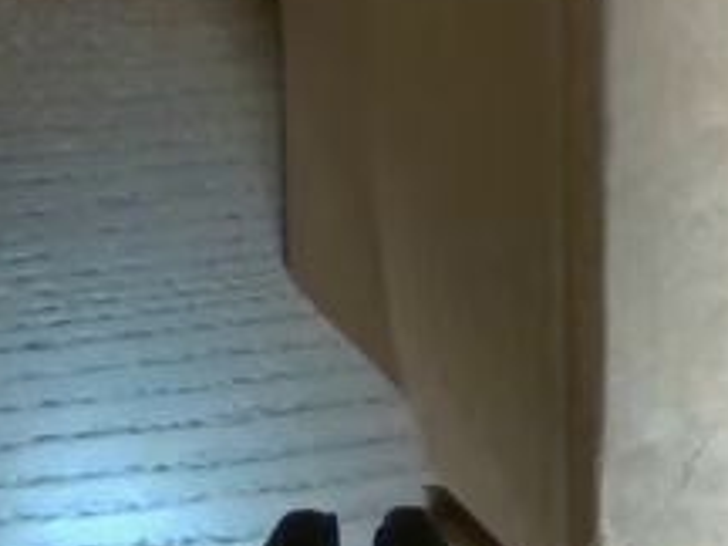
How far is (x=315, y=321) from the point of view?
0.207 metres

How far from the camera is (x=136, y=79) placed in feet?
0.599

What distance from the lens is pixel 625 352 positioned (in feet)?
0.316

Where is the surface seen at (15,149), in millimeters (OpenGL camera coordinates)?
(-58, 21, -179)

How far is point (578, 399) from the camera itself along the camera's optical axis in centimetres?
9.8

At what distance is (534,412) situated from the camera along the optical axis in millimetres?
106

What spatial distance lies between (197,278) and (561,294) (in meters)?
0.110

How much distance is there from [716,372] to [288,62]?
0.354 feet

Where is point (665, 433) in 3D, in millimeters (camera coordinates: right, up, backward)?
(27, -14, -101)

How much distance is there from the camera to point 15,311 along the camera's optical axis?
0.187m

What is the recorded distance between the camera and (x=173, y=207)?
0.628 feet

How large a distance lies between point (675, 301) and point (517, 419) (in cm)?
2.1

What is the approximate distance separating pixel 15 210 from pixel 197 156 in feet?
0.105

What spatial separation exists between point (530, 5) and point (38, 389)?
128 mm

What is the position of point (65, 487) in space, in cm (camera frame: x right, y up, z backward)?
(-5.4, -3.8, -19.9)

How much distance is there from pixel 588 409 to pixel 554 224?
1.7 cm

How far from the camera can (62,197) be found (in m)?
0.184

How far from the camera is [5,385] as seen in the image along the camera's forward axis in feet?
0.623
